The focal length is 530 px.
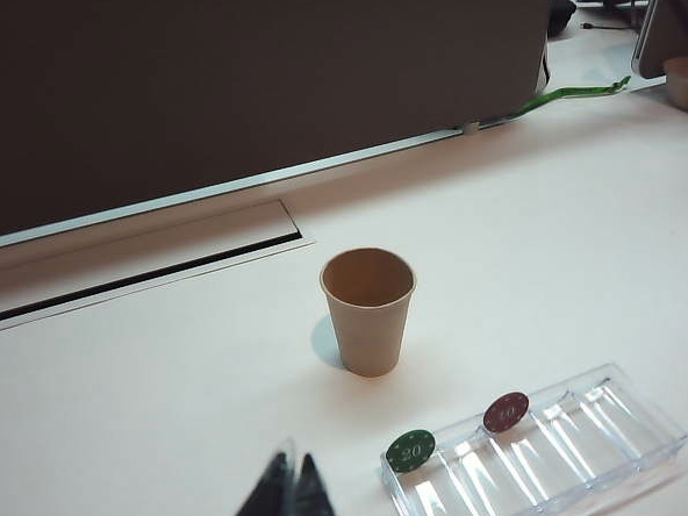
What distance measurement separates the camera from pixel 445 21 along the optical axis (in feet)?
2.171

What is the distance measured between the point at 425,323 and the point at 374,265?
0.300 feet

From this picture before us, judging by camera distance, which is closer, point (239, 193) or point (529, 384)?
point (529, 384)

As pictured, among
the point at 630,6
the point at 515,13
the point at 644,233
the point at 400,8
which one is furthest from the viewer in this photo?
the point at 630,6

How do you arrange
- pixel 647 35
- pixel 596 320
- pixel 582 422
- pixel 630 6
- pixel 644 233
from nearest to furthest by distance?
pixel 582 422, pixel 596 320, pixel 644 233, pixel 647 35, pixel 630 6

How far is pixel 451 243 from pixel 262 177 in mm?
286

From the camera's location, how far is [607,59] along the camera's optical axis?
0.998 meters

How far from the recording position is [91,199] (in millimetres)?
620

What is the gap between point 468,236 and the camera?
1.968 feet

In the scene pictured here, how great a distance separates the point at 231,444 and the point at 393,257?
0.639 ft

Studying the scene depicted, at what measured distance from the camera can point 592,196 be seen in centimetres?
64.9

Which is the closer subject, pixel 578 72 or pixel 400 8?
pixel 400 8

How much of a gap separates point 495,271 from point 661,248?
18.3 centimetres

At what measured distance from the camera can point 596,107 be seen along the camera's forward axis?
84.0cm

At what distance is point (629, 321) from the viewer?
0.487m

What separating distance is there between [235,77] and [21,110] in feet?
0.720

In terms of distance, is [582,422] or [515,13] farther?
[515,13]

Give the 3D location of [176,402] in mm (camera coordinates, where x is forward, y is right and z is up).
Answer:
(442, -141, -121)

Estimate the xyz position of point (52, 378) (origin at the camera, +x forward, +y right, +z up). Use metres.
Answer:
(0.469, -0.258, -0.107)

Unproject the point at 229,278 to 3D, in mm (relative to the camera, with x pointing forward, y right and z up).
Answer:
(563, -122, -22)

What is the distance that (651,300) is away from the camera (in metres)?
0.507

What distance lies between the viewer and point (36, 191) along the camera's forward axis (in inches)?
23.25

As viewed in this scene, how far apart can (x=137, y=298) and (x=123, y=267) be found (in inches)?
2.34
